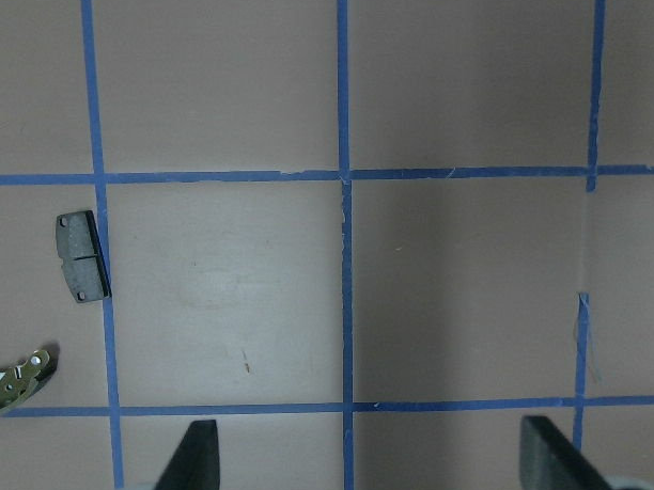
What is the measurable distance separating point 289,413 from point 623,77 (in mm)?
468

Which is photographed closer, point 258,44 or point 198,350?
point 258,44

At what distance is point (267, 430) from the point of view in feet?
1.679

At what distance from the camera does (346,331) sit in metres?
0.501

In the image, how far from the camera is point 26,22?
465mm

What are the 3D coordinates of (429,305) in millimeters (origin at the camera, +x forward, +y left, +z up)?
(499, -103, -61)

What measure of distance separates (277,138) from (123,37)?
0.171 metres

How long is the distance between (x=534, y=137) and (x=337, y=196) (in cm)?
20.0

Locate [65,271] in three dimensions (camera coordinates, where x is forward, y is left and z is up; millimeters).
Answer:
(484, 255, -26)

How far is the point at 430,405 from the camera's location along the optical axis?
510 mm

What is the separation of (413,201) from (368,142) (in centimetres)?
7.2

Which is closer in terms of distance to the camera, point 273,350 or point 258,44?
point 258,44

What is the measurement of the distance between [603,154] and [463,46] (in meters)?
0.173

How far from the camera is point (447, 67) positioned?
0.474m

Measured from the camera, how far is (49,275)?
492mm

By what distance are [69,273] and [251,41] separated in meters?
0.285

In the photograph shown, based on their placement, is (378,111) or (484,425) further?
(484,425)

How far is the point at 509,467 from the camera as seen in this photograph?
519mm

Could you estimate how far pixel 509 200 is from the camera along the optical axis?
0.488 metres

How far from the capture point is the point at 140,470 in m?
0.515

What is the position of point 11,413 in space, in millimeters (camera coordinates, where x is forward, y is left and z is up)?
(507, 325, -174)
